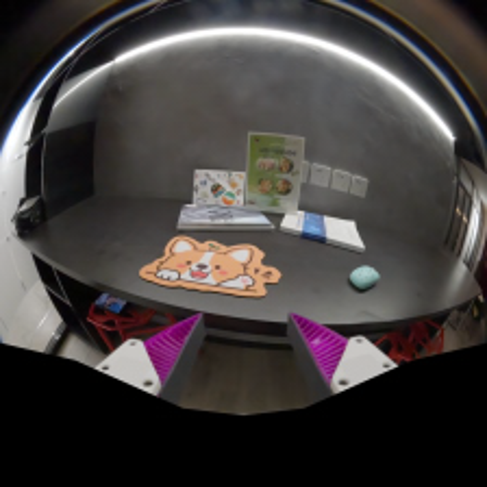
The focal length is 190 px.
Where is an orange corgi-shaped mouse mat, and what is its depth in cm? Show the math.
Pixel: (211, 266)
Edges: (154, 259), (282, 275)
Apparent span = sqrt((282 - 154)**2 + (275 - 259)**2) = 129 px
Physical span ~ 27.9 cm
Depth = focal length * physical span / apparent span = 190 * 27.9 / 129 = 41.1 cm
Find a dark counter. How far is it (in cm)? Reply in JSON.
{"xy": [131, 229], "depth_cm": 51.2}
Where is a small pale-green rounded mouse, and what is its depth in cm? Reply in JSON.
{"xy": [364, 277], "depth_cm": 36.7}
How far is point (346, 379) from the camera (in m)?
0.058
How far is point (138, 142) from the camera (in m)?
0.714
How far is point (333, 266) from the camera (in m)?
0.452
